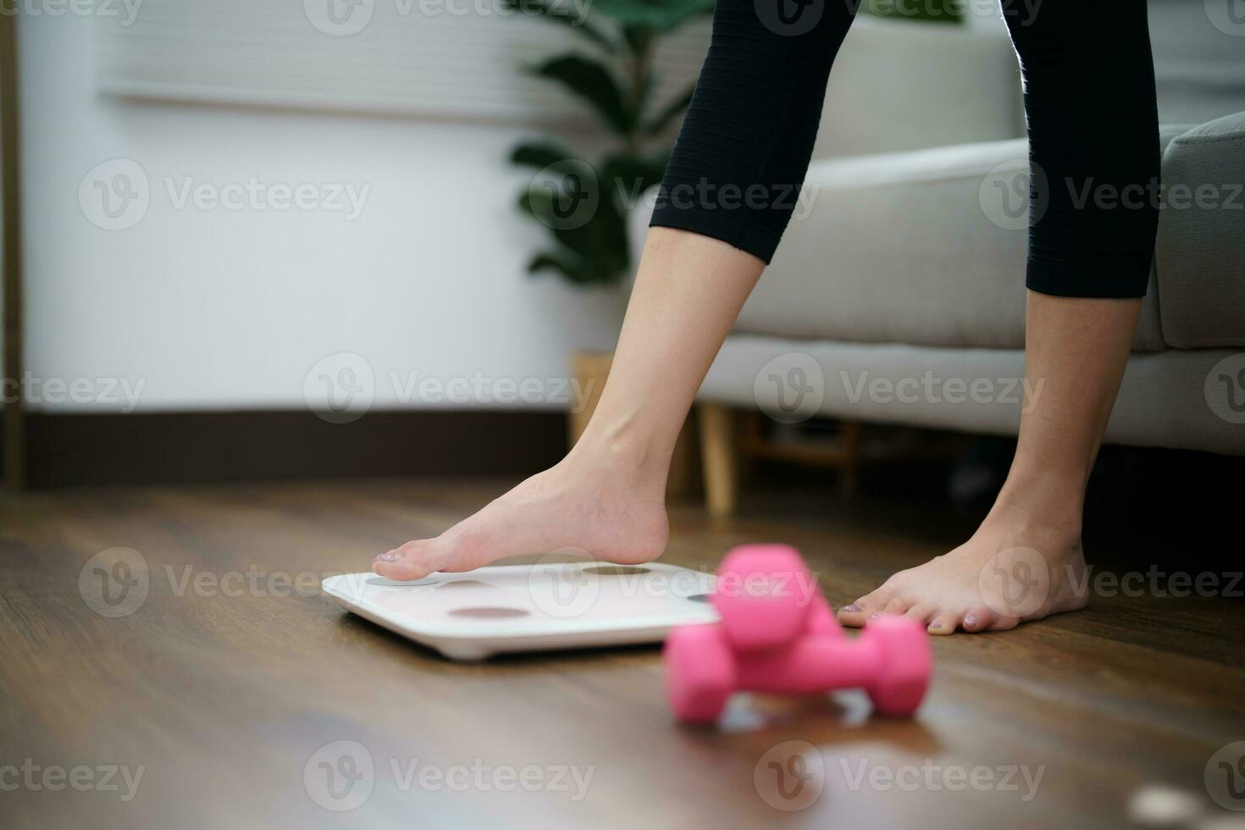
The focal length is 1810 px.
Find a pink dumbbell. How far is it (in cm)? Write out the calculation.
Position in the image: (789, 642)
Endpoints: (672, 633), (929, 657)
Size in pixels = √((929 - 672)² + (657 - 633)²) = 258 px
Actual size ≈ 17.5 cm
Distance = focal length · actual size / size in pixels = 1810 · 17.5 / 258 = 122.8 cm
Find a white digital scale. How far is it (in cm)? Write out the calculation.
Position in the image: (530, 606)
Endpoints: (329, 595), (706, 602)
Size in pixels = √((706 - 329)² + (602 - 595)²) = 377 px
Actual size ≈ 30.1 cm
Distance = focal length · actual size / size in pixels = 1810 · 30.1 / 377 = 144.5 cm
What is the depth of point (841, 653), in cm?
125.4
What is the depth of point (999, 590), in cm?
150.2
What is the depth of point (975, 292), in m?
1.855
